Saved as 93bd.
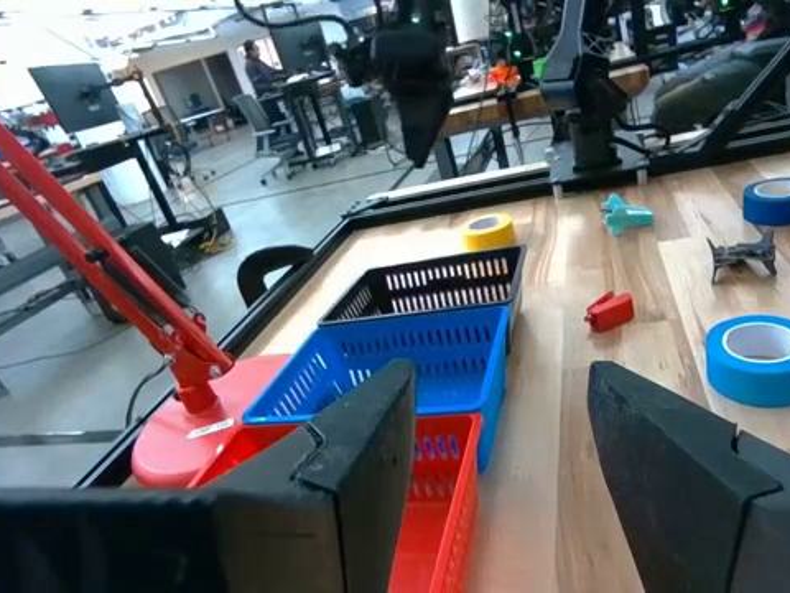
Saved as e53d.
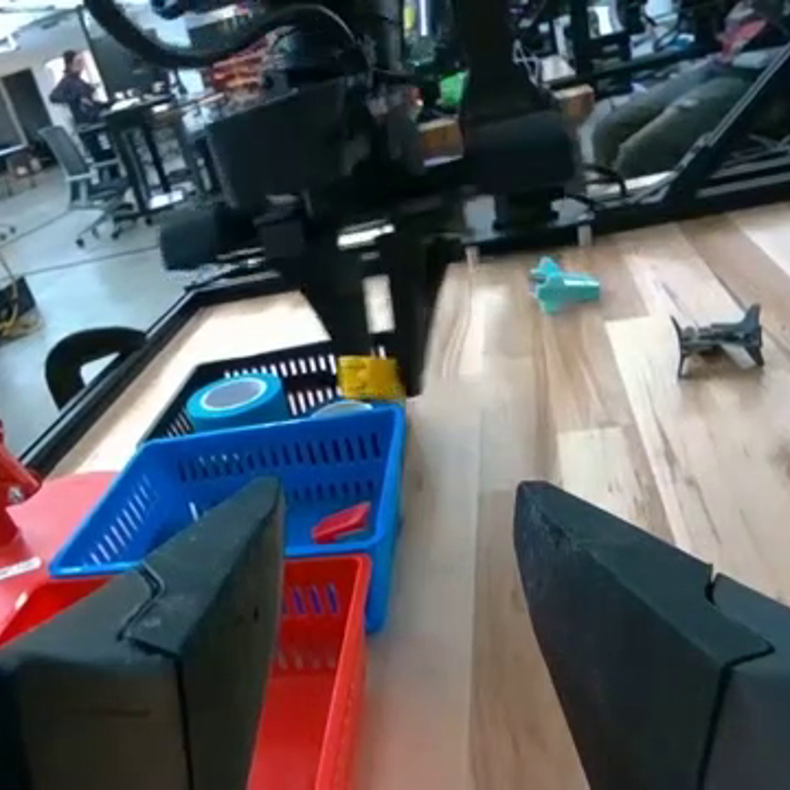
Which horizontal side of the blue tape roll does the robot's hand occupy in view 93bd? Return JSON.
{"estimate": "left"}

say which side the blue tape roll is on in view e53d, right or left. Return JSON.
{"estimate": "left"}

